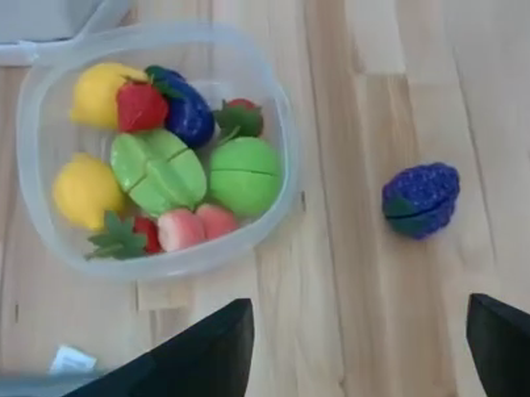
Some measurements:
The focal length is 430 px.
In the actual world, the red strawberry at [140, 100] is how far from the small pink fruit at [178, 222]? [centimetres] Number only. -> 8.1
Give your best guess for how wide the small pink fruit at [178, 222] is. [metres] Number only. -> 0.026
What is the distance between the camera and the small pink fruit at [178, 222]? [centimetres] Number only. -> 25.9
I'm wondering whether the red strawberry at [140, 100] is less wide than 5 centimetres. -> yes
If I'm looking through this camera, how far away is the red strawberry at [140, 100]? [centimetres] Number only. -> 26.4
